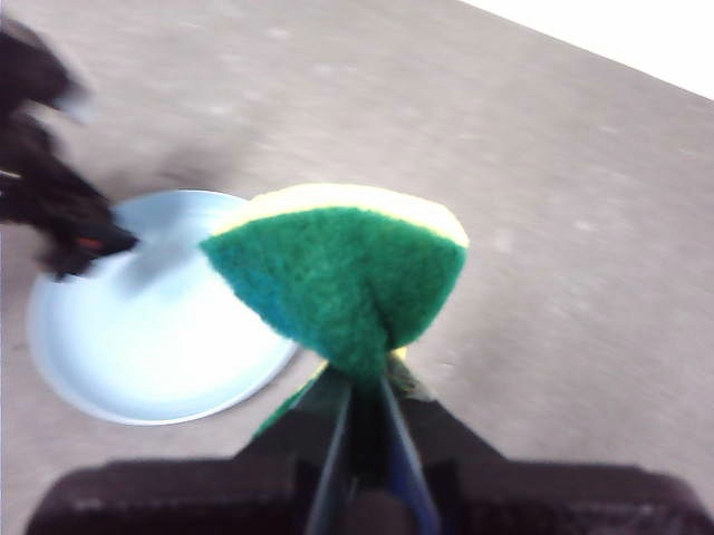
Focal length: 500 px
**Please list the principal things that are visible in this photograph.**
The photograph shows a green and yellow sponge, a pale round plate, dark gripper parts and a greyish-brown surface.

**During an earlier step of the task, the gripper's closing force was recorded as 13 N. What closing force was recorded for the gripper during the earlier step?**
The recorded closing force was 13 N.

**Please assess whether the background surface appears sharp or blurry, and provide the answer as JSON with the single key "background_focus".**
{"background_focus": "blurry"}

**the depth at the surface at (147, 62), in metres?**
0.559 m.

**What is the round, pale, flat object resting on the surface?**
A plate

